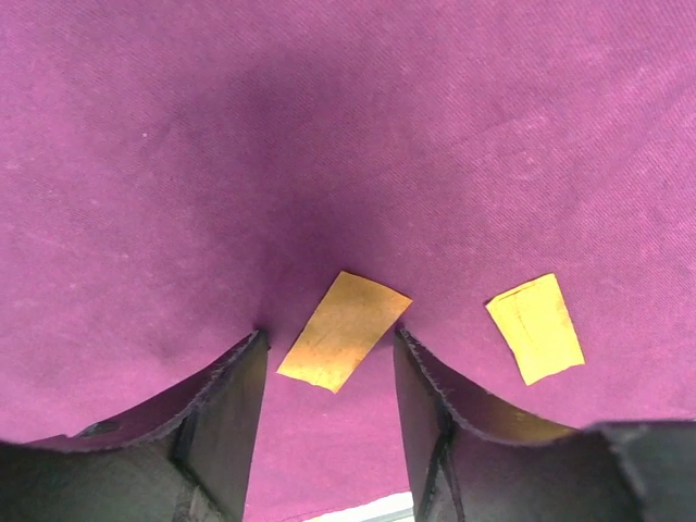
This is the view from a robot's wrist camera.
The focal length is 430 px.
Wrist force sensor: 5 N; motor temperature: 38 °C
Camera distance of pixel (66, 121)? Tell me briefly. 9.4 centimetres.
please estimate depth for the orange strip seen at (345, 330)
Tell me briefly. It's 14.7 centimetres away.
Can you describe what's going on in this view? Two dark gripper fingers reach in from the bottom of the view over a purple cloth. A small orange-yellow piece lies between their tips, and a similar yellow piece rests on the cloth to the right.
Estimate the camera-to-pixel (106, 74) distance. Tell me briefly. I'd say 8.8 centimetres.
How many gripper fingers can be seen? Two fingers.
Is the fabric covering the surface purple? Yes, the fabric is purple.
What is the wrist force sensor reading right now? 5 N
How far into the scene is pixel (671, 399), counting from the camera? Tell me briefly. 19.7 centimetres.
